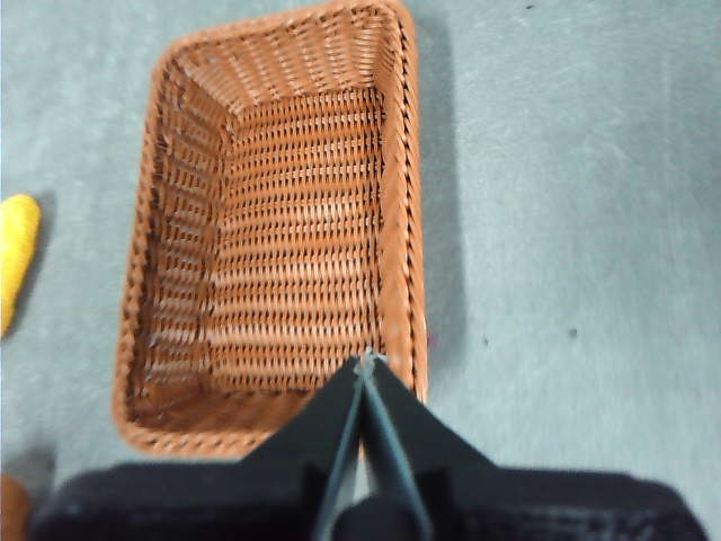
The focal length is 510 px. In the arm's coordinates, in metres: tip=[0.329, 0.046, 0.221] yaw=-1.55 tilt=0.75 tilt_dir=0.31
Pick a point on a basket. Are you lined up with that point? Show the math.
Basket: at (276, 262)
Where the gripper would land if lowered vertically: (451, 417)
Offset right in the image ≈ -0.116 m
Offset up in the image ≈ 0.106 m
Image right, in the arm's axes = (cos(yaw), sin(yaw)) = (cos(-1.55), sin(-1.55)) = (0.021, -1.000)
Image up, in the arm's axes = (-sin(yaw), cos(yaw)) = (1.000, 0.021)
Move = offset right * image right + offset up * image up = -0.116 * (0.021, -1.000) + 0.106 * (1.000, 0.021) = (0.104, 0.118) m
New position = tip + move = (0.329, 0.046) + (0.104, 0.118) = (0.433, 0.164) m
Distance to move = sqrt(0.104^2 + 0.118^2) = 0.157 m
Lined up (within 0.02 m)? 0.157 >= 0.02, so no
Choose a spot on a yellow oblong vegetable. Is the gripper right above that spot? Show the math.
Yellow oblong vegetable: at (18, 209)
Where the gripper would land if lowered vertically: (451, 417)
Offset right in the image ≈ -0.340 m
Offset up in the image ≈ 0.164 m
Image right, in the arm's axes = (cos(yaw), sin(yaw)) = (cos(-1.55), sin(-1.55)) = (0.021, -1.000)
Image up, in the arm's axes = (-sin(yaw), cos(yaw)) = (1.000, 0.021)
Move = offset right * image right + offset up * image up = -0.340 * (0.021, -1.000) + 0.164 * (1.000, 0.021) = (0.157, 0.343) m
New position = tip + move = (0.329, 0.046) + (0.157, 0.343) = (0.486, 0.389) m
Distance to move = sqrt(0.157^2 + 0.343^2) = 0.377 m
Lined up (within 0.02 m)? 0.377 >= 0.02, so no
